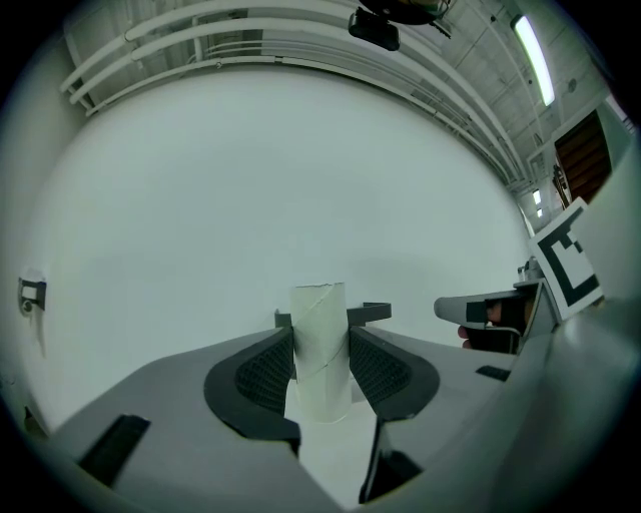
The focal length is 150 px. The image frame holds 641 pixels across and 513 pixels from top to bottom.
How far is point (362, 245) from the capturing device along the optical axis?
316 millimetres

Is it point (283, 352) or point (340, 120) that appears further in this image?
point (340, 120)

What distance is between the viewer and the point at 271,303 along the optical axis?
10.03 inches

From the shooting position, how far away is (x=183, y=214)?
0.828 ft

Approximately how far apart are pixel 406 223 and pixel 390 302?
20.5 cm

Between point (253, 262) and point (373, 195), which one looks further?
point (373, 195)

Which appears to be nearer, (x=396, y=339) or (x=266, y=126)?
(x=396, y=339)

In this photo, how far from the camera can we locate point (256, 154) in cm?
32.3

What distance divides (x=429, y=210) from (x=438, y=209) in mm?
54

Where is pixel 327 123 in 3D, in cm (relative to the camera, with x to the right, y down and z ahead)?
(2.2, -44.3, 41.3)

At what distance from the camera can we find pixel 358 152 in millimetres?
390

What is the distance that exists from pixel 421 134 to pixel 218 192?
89.1 centimetres

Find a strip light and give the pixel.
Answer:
[532, 49]

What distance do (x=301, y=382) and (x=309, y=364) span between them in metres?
0.025

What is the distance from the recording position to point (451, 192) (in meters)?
0.469

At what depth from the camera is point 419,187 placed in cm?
41.1

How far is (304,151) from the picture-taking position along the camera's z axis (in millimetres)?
352

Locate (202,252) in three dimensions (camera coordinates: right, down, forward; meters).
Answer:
(-0.225, -0.005, 0.247)
